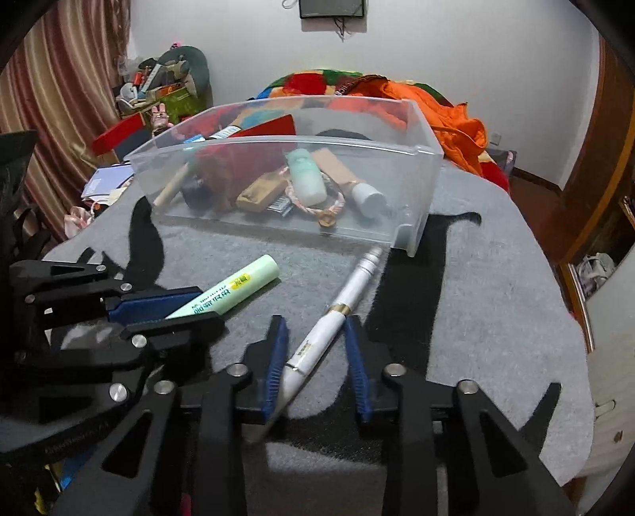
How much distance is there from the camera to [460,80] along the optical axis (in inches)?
41.76

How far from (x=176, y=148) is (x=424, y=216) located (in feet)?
0.57

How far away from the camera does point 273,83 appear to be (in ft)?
2.33

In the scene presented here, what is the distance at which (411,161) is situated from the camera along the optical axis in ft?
0.36

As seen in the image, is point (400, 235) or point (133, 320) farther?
point (400, 235)

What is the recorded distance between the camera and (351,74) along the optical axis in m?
0.70

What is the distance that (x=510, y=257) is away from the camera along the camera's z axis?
0.14 metres

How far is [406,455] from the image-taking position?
4.3 centimetres

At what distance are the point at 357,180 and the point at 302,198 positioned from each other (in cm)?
3.9

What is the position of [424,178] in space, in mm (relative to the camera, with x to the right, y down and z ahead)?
(59, -44, 113)

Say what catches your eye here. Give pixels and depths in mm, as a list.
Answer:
- white pen (337, 313): 123 mm
- bin (417, 190): 121 mm
- tube (234, 287): 130 mm
- red pouch (226, 167): 147 mm
- green bottle (305, 178): 138 mm

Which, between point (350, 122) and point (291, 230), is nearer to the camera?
point (291, 230)

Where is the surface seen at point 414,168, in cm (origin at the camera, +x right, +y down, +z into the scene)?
(5.2, -4.8, 11.1)

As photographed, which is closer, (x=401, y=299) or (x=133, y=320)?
(x=133, y=320)

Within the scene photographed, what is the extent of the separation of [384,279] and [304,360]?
2.81 inches

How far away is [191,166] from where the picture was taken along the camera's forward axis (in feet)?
0.50

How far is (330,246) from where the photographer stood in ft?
0.55

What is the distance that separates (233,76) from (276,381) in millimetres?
1997
